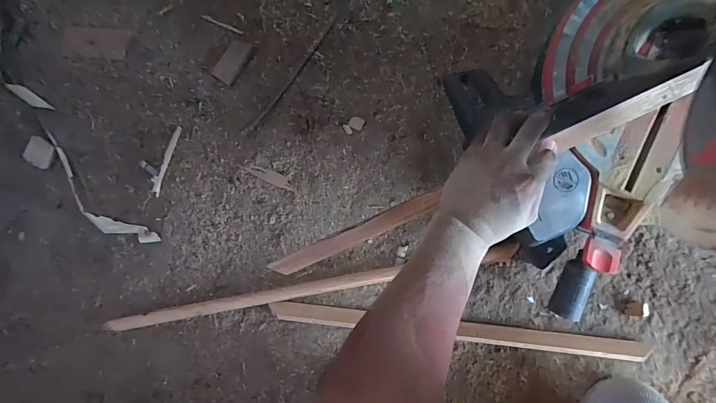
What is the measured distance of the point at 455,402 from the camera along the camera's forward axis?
0.530m

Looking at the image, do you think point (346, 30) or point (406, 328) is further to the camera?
point (346, 30)

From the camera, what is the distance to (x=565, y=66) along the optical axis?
43.7 cm

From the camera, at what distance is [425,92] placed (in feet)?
1.757

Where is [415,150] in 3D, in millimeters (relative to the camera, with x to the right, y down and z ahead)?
(81, -71, 540)

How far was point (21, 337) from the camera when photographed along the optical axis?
627mm

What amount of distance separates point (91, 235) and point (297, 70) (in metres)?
0.419

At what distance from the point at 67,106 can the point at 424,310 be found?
2.108ft

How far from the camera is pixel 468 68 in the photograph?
522 mm

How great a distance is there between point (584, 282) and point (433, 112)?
285mm

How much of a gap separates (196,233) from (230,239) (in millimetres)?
54

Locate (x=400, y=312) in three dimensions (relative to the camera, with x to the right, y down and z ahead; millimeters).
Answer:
(34, 87, 304)

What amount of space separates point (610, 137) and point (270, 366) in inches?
21.00

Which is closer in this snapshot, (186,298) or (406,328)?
(406,328)

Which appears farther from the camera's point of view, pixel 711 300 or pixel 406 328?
pixel 711 300

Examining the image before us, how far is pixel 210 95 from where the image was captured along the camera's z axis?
0.586m

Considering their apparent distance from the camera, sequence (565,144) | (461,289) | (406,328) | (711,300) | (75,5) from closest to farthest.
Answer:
(406,328)
(461,289)
(565,144)
(711,300)
(75,5)

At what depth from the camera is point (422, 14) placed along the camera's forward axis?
52.8 cm

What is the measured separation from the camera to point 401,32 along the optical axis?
535 mm

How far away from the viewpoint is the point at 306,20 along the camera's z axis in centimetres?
56.2

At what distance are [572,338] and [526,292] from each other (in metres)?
0.078

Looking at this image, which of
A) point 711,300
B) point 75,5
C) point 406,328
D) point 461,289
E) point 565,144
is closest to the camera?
point 406,328

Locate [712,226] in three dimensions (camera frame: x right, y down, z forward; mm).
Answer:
(246, 17, 267)
